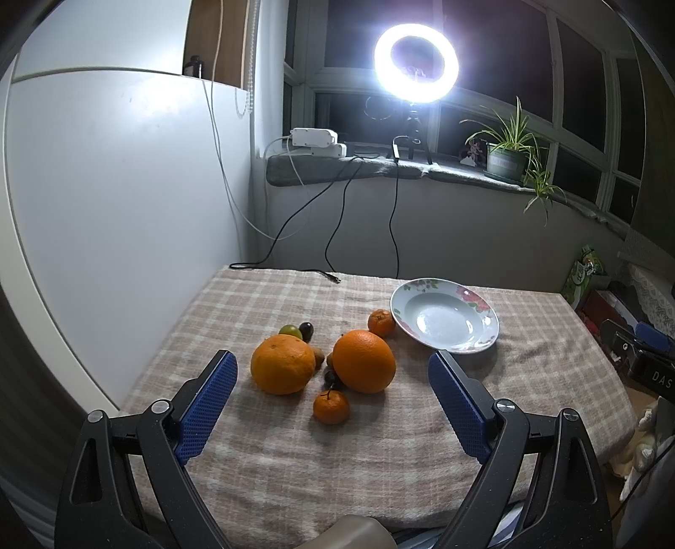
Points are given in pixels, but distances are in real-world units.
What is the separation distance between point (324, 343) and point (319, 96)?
4.520 ft

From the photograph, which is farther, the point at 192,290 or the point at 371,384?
the point at 192,290

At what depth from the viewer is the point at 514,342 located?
0.347 metres

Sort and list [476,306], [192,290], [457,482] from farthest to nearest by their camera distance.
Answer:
[192,290]
[476,306]
[457,482]

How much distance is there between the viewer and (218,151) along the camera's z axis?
46.6cm

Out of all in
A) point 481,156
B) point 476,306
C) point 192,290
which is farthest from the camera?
point 481,156

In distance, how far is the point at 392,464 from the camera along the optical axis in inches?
8.04

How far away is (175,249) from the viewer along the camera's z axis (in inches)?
14.73

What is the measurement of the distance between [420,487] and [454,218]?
0.689 m

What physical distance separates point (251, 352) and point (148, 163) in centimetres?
30.9

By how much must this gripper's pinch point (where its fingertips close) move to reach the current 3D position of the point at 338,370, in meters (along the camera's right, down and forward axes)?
(0.007, 0.064, 0.142)

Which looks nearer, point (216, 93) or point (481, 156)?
point (216, 93)

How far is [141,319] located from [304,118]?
1284 mm

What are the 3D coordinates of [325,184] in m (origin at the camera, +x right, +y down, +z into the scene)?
(-0.018, -0.258, 0.664)

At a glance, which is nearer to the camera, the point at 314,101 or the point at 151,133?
the point at 151,133

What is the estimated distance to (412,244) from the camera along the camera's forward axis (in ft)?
2.431

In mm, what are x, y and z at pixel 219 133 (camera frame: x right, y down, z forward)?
(-241, -313, 449)

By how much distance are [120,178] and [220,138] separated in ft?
0.963

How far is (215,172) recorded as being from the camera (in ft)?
1.549

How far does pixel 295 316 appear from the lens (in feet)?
1.314

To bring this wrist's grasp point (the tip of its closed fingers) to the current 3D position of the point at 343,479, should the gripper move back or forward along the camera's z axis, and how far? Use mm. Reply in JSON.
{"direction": "forward", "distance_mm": 61}

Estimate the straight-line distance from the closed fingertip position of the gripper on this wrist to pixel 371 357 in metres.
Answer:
0.145

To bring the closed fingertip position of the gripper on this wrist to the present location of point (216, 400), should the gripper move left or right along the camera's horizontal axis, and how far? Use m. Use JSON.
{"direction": "left", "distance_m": 0.046}

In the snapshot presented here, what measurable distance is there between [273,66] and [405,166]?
1.816 ft

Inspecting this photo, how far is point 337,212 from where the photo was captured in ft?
2.312

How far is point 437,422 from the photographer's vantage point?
24.4cm

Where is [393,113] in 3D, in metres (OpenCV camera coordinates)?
(0.340, -0.935, 1.207)
